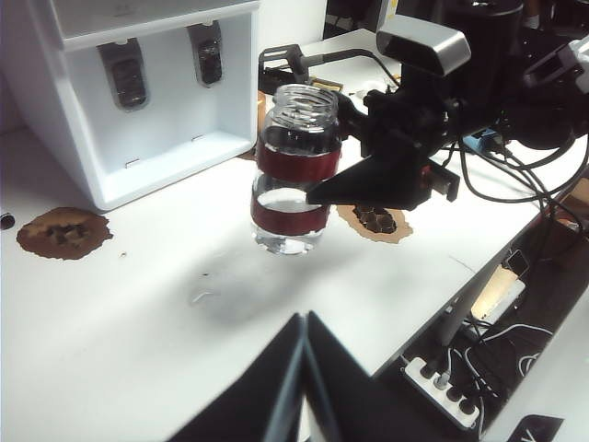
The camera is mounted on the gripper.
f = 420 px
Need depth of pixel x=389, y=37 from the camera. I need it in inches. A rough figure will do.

roughly 12 inches

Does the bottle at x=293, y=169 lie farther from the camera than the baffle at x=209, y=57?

no

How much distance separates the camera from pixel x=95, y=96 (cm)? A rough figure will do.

roughly 48 centimeters

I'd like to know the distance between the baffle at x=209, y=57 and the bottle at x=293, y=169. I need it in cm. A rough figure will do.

roughly 29 centimeters

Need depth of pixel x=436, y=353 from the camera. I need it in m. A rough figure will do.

roughly 1.23 meters

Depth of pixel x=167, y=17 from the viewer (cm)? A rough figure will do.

roughly 43 centimeters

